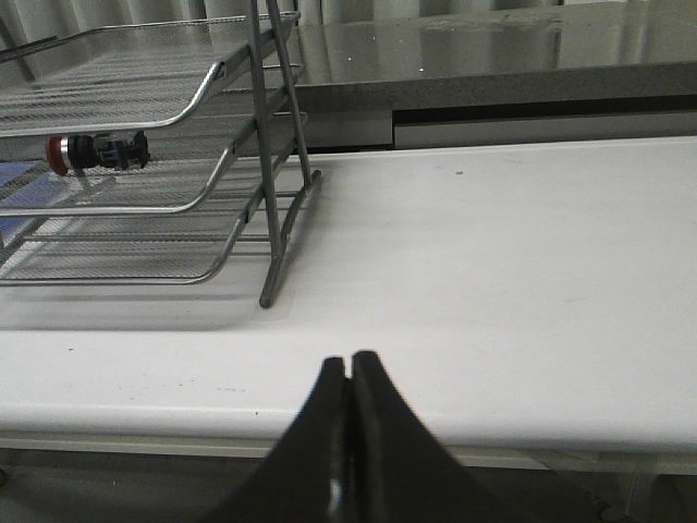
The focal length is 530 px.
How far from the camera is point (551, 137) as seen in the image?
2.330ft

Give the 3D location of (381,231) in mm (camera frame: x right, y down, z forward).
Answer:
(37, -18, 546)

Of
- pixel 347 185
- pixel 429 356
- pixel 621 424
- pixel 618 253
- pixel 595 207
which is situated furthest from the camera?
pixel 347 185

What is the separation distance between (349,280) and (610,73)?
1.428 feet

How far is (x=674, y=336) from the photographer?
1.233 feet

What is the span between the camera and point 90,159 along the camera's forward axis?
466mm

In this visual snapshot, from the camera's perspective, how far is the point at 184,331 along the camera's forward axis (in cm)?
42.9

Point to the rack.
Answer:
[164,163]

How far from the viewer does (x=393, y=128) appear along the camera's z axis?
728 millimetres

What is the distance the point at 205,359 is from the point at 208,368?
0.036ft

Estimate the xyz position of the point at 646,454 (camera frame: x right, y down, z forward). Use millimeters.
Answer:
(178, 122, 320)

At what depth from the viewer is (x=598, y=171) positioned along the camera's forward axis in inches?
24.34

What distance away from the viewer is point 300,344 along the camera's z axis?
40.3 centimetres

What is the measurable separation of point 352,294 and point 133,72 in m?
0.323

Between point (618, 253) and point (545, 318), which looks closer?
point (545, 318)

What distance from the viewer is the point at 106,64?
1.948 ft

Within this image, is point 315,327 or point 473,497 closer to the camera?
point 473,497
